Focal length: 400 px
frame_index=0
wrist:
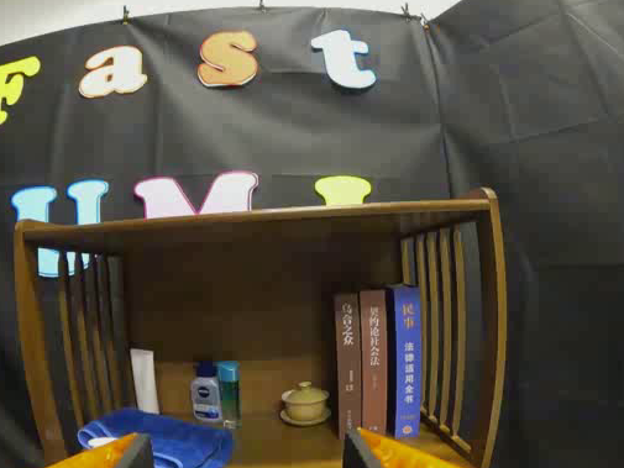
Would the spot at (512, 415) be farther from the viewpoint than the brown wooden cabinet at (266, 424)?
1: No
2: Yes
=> 2
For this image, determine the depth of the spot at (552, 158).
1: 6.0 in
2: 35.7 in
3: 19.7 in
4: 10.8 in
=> 2
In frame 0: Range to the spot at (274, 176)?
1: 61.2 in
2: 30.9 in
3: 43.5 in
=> 3
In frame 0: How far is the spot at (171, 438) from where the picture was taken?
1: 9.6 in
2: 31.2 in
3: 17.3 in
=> 3
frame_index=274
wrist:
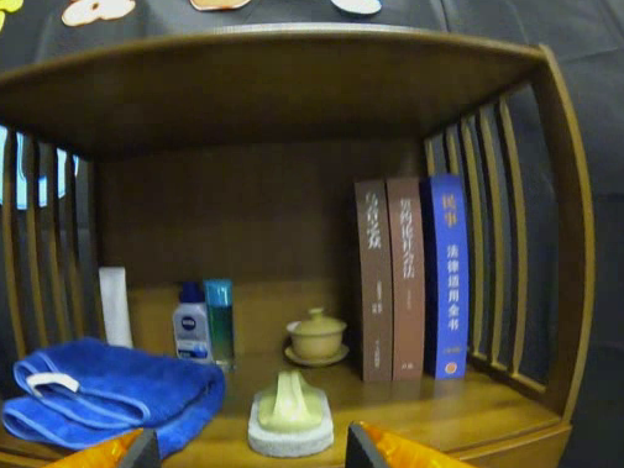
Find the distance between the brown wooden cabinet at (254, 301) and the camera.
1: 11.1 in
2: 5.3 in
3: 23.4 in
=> 3
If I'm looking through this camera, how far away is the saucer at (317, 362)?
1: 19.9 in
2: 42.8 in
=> 1
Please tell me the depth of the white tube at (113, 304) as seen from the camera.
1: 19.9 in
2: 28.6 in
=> 1
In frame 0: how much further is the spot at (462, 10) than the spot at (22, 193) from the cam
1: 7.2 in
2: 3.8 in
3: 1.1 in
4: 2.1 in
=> 1
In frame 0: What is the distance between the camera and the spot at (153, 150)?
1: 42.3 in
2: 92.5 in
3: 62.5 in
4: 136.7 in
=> 1
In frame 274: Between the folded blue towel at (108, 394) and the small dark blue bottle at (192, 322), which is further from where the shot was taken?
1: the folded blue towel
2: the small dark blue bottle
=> 2
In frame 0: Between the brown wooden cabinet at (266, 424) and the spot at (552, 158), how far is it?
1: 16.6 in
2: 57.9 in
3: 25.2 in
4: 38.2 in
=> 4
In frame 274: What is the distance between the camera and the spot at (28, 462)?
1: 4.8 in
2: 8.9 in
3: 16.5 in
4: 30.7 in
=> 2
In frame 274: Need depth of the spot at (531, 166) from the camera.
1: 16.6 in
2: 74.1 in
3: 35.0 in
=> 3
